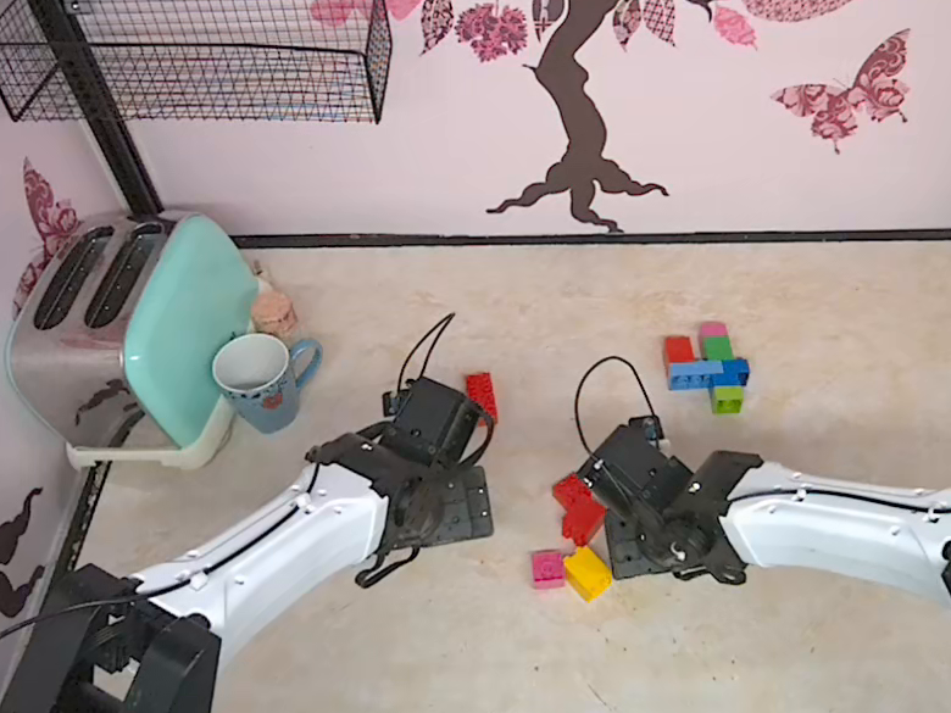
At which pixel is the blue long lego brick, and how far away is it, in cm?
(708, 373), 105.8 cm
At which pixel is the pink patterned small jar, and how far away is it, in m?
(272, 313), 1.010 m
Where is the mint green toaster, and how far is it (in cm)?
(113, 334), 91.3 cm
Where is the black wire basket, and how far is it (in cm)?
(294, 24), 95.8 cm
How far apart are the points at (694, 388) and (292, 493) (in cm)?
59.9
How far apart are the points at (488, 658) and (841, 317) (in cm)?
62.4
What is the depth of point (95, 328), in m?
0.920
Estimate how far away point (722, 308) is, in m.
1.161
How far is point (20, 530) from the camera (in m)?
0.950
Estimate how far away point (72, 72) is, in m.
1.001
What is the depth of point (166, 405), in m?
0.923
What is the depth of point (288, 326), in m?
1.019
